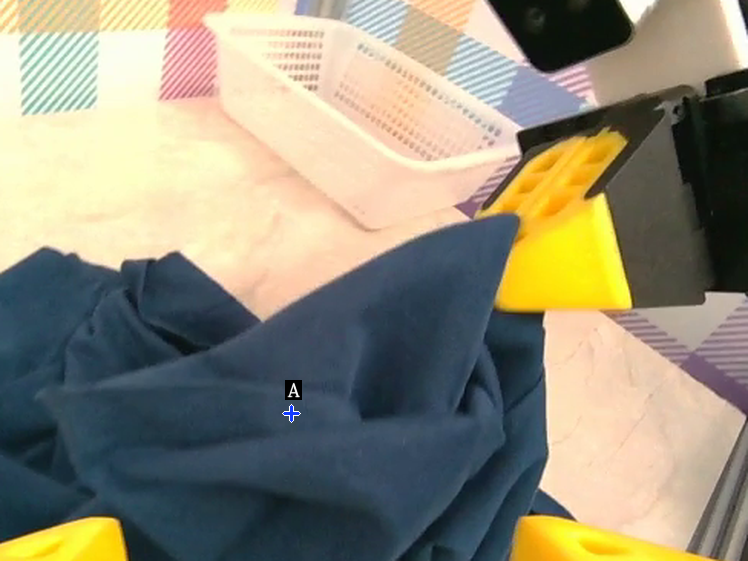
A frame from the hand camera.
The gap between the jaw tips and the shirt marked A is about 8 cm.
